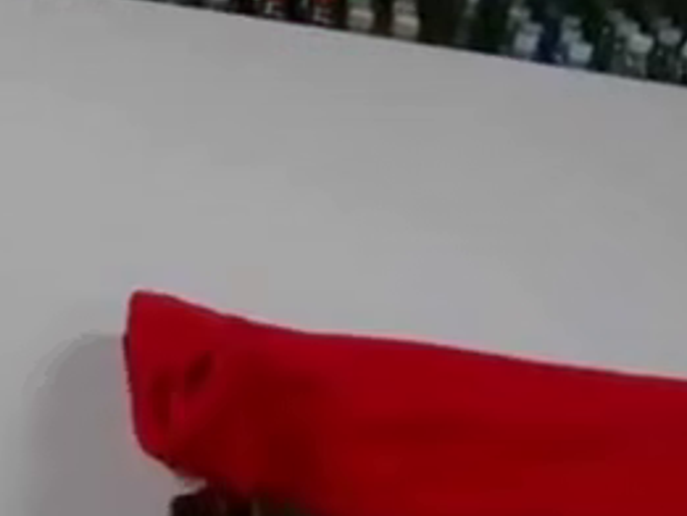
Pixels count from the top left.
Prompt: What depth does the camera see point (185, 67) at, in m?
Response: 0.496m

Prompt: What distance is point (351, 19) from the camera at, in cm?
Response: 138.0cm

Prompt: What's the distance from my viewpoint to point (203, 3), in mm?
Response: 1353mm

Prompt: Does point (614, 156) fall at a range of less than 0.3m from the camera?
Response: No

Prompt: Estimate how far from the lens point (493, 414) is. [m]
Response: 0.286m

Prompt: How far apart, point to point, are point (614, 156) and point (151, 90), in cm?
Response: 25.1cm

